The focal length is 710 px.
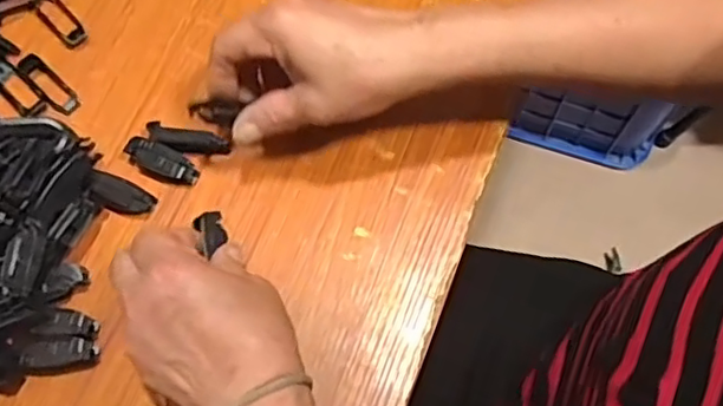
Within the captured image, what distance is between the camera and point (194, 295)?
1.148ft

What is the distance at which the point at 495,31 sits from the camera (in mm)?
379

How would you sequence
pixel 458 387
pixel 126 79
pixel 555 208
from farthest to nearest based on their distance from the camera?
1. pixel 555 208
2. pixel 458 387
3. pixel 126 79

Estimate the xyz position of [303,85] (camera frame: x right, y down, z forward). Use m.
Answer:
(-0.032, -0.065, 0.393)

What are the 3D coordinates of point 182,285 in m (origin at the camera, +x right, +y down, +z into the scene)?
(-0.088, 0.041, 0.352)

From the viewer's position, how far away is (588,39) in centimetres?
38.6

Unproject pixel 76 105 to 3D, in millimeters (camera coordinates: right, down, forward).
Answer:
(-196, -67, 489)

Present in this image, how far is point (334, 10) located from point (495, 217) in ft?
2.22

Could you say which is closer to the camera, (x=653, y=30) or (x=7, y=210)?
(x=653, y=30)

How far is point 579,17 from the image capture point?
1.274 ft

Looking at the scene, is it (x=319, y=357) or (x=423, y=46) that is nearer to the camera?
(x=423, y=46)

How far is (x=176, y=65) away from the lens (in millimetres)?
500

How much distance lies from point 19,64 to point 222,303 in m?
0.27

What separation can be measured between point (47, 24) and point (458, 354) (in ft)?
1.35

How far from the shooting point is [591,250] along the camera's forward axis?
102.7 centimetres

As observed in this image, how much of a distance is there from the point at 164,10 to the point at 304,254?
21.5 centimetres

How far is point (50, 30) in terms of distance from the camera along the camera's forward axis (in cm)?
51.1

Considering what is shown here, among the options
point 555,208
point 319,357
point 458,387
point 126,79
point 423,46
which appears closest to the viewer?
point 423,46

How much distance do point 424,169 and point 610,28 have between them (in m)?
0.14

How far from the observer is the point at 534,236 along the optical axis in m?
1.03

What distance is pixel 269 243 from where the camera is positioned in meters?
0.45

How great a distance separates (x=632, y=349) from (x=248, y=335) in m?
0.18
